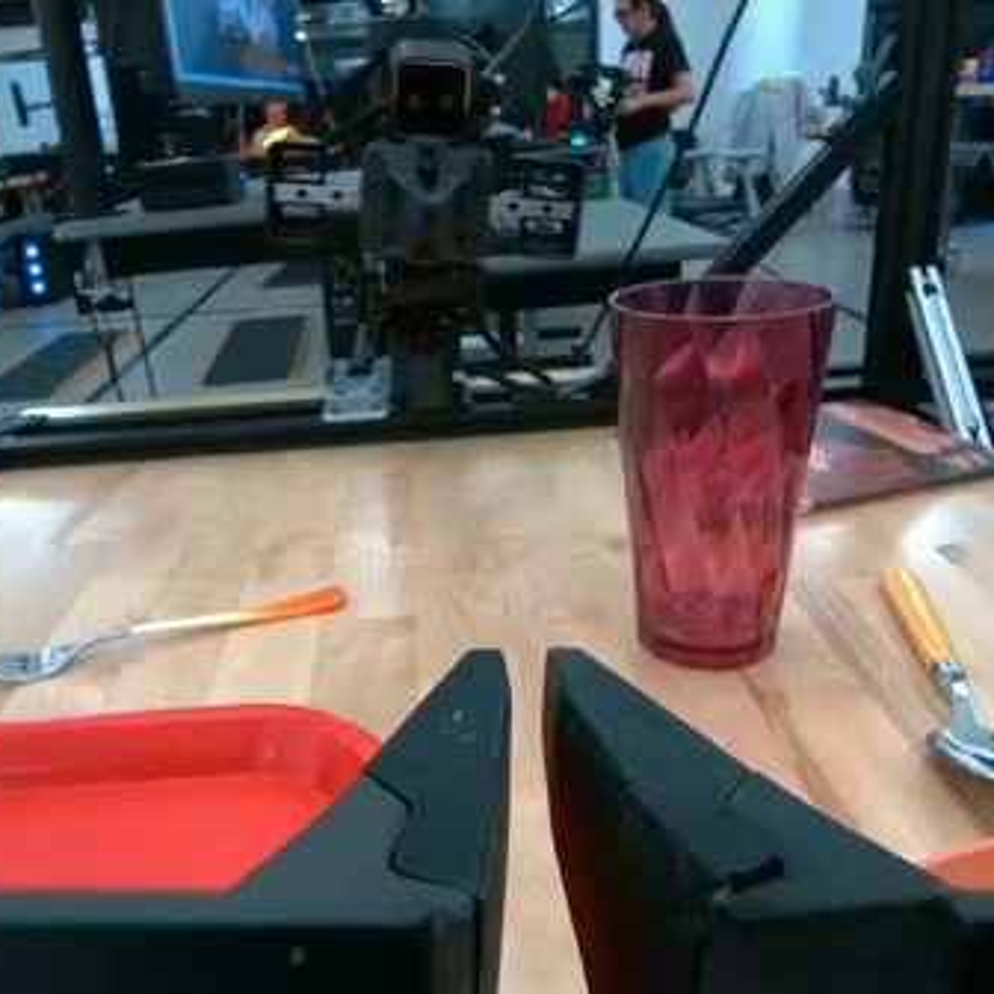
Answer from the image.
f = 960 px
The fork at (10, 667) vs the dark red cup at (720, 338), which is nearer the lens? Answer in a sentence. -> Of the fork at (10, 667) and the dark red cup at (720, 338), nearest the camera position is the dark red cup.
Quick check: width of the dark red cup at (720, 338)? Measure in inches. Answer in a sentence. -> In reality, the dark red cup at (720, 338) is 2.9 inches wide.
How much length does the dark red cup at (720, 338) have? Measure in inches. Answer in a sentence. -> The longest visible dimension of the dark red cup at (720, 338) is 7.0 inches.
